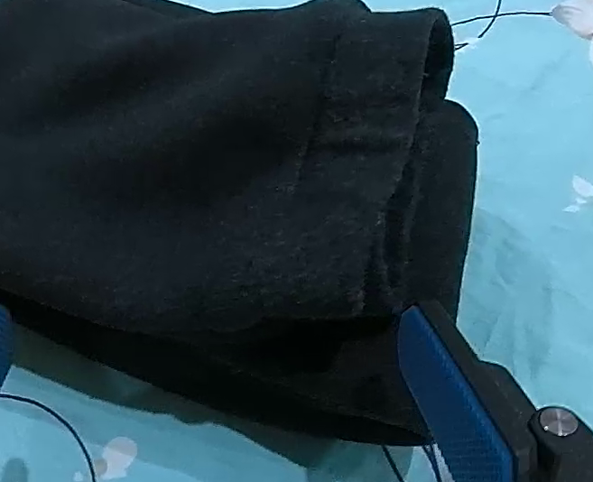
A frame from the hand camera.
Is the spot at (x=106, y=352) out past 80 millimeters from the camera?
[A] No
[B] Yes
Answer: B
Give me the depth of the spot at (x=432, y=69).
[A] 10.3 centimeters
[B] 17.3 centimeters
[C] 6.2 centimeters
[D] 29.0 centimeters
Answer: B
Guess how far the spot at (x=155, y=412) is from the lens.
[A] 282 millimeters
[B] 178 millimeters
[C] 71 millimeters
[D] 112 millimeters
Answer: B
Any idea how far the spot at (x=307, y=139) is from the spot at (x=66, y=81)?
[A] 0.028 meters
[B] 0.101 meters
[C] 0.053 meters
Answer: B
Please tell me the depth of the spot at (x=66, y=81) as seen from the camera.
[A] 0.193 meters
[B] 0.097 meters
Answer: A
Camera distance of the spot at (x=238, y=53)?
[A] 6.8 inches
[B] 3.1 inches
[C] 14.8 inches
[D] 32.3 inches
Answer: A
